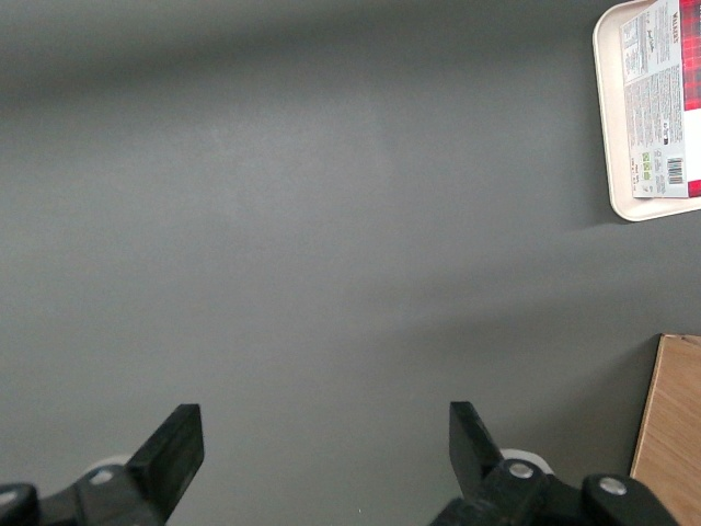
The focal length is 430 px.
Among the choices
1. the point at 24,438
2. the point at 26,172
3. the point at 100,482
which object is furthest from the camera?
the point at 24,438

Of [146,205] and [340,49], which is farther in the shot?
[146,205]

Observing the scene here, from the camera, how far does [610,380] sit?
0.575 meters

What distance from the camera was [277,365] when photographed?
0.591 meters

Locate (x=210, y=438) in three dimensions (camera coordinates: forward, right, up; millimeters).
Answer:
(618, -209, -249)

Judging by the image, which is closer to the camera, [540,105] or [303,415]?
[540,105]

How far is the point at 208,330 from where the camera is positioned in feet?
1.919

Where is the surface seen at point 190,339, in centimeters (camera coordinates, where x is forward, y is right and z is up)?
(58.8, -22.7, -9.8)

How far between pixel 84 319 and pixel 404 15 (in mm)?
579

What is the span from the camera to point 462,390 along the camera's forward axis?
58.9 cm

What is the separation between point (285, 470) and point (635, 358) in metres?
0.513

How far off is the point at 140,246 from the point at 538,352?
0.553 metres

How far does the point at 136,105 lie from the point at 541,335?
0.607m

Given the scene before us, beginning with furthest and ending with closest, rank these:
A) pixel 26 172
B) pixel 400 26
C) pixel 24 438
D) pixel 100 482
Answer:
pixel 24 438 > pixel 26 172 > pixel 400 26 > pixel 100 482

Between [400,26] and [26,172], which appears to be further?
[26,172]

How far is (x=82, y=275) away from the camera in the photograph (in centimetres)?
57.5

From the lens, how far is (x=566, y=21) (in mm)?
501

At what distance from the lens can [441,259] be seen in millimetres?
557

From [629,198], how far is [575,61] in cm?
17.9

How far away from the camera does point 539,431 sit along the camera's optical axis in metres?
0.594

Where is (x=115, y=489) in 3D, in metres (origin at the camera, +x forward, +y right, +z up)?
(0.094, -0.053, -0.049)

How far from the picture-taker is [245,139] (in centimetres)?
54.1

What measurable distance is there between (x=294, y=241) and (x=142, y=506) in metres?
0.484
